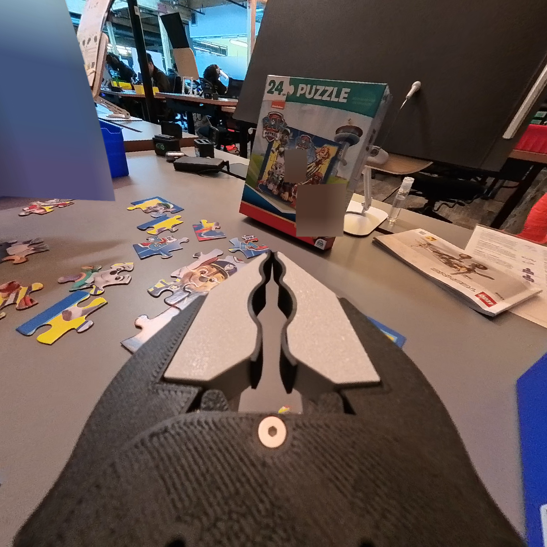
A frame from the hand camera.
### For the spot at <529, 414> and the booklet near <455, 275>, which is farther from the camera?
The booklet near <455, 275>

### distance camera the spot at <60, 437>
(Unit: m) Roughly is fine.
0.15 m

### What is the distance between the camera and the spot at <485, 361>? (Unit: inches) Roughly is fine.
9 in

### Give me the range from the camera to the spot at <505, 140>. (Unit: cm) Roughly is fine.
26 cm

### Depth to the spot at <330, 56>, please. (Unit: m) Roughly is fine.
0.36 m

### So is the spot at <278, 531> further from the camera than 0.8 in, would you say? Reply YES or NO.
YES

